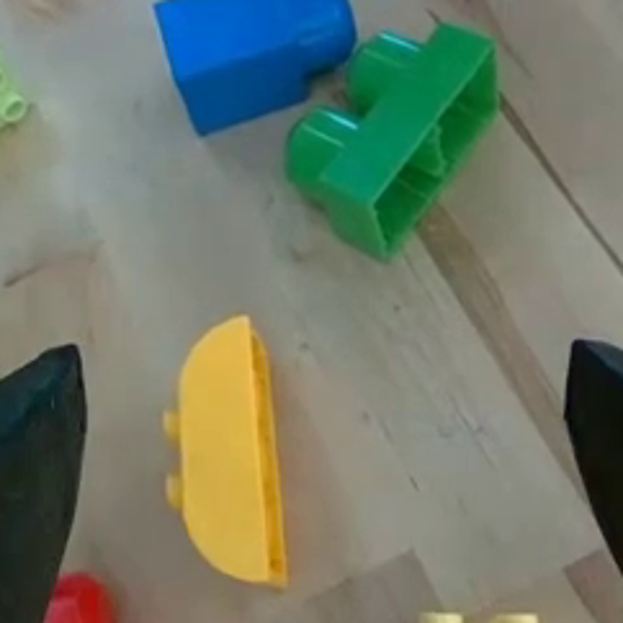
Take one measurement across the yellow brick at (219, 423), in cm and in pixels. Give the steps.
Actual size ≈ 6.0 cm
Edge pixels: (213, 326), (231, 578)
Size in pixels = √((231 − 213)² + (578 − 326)²) = 253 px
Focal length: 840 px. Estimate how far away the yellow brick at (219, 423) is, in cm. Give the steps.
Depth = focal length × actual size ÷ size in pixels = 840 × 6.0 ÷ 253 = 19.9 cm
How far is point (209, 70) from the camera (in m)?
0.251
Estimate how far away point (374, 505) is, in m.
0.219
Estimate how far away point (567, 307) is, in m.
0.233
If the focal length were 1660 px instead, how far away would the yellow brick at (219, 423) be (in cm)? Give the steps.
Depth = focal length × actual size ÷ size in pixels = 1660 × 6.0 ÷ 253 = 39.4 cm
